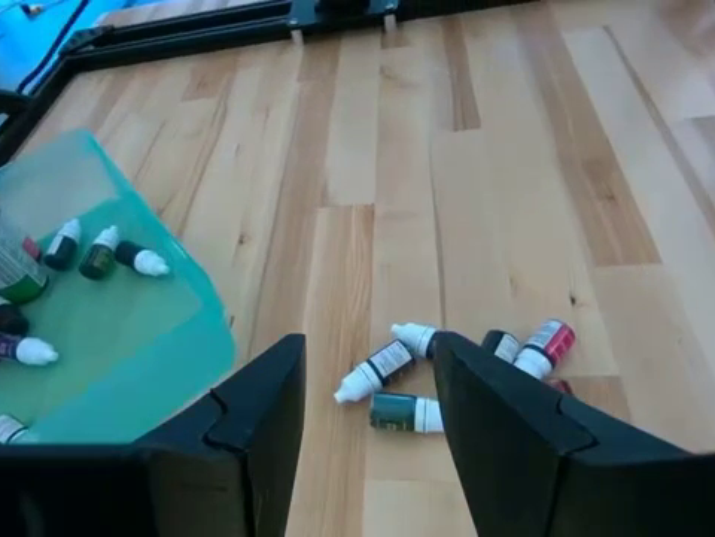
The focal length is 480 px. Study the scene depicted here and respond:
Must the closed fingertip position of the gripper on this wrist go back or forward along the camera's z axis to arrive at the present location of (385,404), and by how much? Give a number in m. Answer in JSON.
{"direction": "forward", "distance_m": 0.139}

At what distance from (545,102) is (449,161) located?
4.25 inches

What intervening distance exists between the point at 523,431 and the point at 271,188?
358 mm

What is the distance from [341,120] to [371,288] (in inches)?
7.79

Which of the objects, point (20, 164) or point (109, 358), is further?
point (20, 164)

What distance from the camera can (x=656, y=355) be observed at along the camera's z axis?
0.868ft

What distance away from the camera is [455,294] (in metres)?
0.31

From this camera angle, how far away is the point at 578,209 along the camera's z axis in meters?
0.34

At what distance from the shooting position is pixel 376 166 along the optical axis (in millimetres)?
398

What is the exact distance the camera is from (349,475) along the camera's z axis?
24.7 centimetres

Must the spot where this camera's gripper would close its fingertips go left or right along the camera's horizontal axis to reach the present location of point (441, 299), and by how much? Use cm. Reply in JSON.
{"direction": "right", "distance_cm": 4.9}

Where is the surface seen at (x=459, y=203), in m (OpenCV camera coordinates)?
(0.074, -0.047, 0.358)

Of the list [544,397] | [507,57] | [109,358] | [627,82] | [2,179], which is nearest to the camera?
[544,397]

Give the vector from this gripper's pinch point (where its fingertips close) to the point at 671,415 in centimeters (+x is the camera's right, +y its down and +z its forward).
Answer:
(15.1, 5.2, 13.5)

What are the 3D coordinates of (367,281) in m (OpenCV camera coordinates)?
(0.006, 0.009, 0.325)

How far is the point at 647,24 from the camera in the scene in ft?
1.54

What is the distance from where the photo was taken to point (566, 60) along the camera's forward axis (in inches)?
17.77

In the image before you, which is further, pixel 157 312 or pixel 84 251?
pixel 84 251

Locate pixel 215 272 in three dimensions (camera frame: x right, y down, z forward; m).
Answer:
(-0.105, 0.003, 0.351)

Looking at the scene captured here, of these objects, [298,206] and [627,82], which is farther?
[627,82]

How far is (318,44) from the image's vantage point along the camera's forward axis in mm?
548

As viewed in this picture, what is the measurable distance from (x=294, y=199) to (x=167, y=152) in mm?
161

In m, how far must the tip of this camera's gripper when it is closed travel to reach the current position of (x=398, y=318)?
0.19

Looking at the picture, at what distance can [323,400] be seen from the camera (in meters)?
0.28

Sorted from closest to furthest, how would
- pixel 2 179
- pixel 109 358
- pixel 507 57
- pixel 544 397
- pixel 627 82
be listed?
pixel 544 397 → pixel 109 358 → pixel 2 179 → pixel 627 82 → pixel 507 57

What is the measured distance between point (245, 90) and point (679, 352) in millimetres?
447

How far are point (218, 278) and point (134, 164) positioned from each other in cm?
19.1
